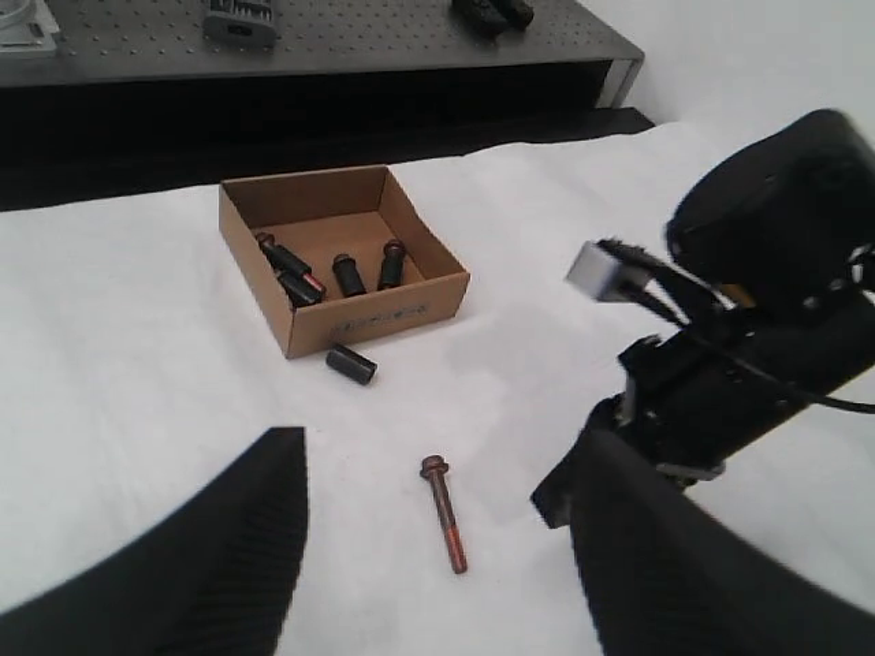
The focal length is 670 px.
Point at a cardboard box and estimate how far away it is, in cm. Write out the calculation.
Pixel: (371, 321)
Edge pixels: (243, 275), (428, 229)
Size in the image = √((428 − 243)² + (275 − 229)²) = 191 px
Actual size ≈ 15.5 cm
Depth = focal length × actual size ÷ size in the image = 670 × 15.5 ÷ 191 = 54.4 cm
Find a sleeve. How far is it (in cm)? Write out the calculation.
Pixel: (350, 365)
Edge pixels: (327, 353), (373, 376)
Size in the image = √((373 − 327)² + (376 − 353)²) = 51 px
Actual size ≈ 3.7 cm
Depth = focal length × actual size ÷ size in the image = 670 × 3.7 ÷ 51 = 48.6 cm
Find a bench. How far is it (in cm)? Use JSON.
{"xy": [122, 357], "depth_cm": 45.3}
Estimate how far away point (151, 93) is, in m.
0.582
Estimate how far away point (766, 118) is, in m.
0.803
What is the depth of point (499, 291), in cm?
59.8
